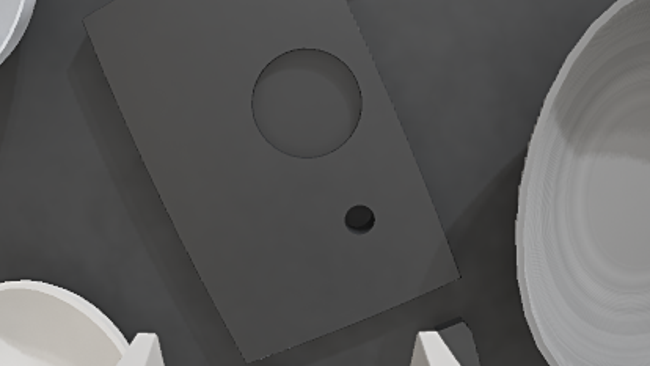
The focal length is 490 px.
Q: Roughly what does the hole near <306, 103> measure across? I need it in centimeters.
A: 4 centimetres
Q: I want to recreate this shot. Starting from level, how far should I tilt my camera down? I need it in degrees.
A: 80°
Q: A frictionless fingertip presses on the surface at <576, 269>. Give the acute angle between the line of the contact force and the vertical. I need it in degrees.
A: 26°
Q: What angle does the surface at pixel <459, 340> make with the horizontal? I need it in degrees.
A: 3°
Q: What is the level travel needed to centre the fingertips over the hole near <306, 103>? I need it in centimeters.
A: 6 centimetres
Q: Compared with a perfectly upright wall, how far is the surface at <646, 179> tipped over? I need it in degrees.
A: 90°
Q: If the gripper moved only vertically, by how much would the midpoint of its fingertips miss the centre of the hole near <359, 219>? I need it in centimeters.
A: 3 centimetres
